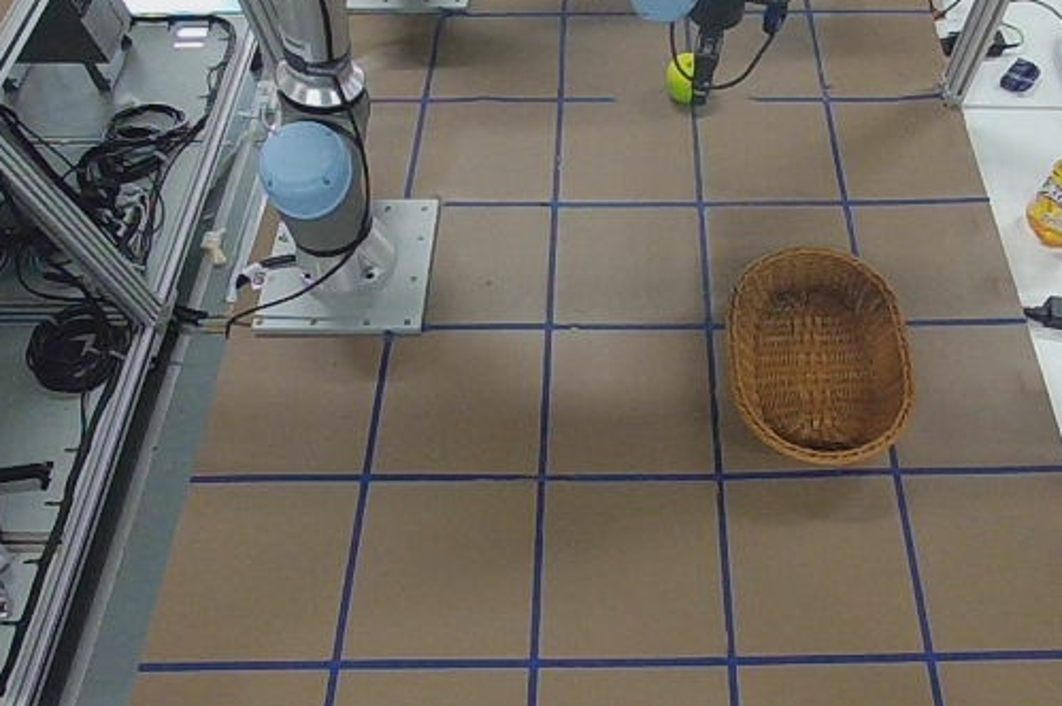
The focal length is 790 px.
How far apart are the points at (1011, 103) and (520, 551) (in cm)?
125.6
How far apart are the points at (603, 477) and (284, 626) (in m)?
0.44
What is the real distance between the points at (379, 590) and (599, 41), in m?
1.07
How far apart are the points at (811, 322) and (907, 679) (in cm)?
49.4
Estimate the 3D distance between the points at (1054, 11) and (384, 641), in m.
1.75
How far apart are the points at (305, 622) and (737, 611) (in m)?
0.53
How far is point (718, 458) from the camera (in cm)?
107.4
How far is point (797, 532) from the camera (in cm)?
102.2
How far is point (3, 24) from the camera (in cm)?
149.4
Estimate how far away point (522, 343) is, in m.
1.16
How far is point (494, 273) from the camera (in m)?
1.23
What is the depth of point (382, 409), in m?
1.11
